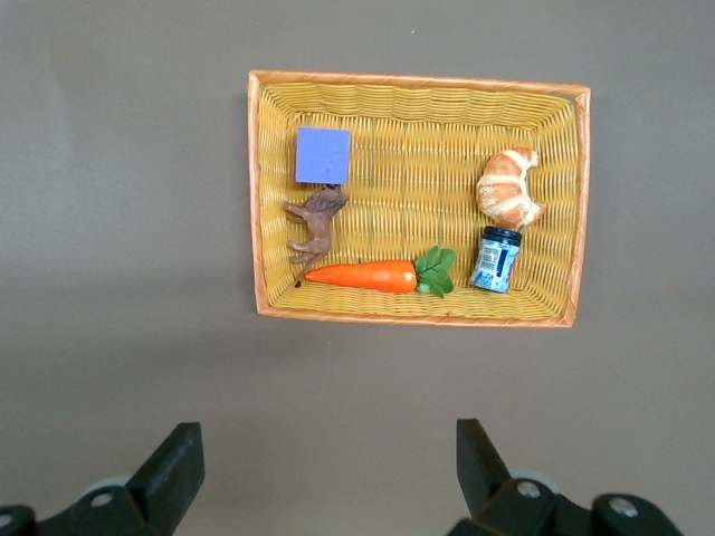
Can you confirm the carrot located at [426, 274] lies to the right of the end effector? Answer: Yes
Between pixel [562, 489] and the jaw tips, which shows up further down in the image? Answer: Pixel [562, 489]
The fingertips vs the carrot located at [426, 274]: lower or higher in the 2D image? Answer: Lower
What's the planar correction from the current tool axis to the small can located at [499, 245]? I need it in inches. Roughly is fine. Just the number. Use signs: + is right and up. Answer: +7, +2
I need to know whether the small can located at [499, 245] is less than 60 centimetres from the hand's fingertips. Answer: Yes
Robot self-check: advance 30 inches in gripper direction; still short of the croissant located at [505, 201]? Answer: No
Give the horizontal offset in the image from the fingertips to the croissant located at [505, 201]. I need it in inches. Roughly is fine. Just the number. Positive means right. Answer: +7
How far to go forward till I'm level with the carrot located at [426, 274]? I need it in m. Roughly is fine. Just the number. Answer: 0.39
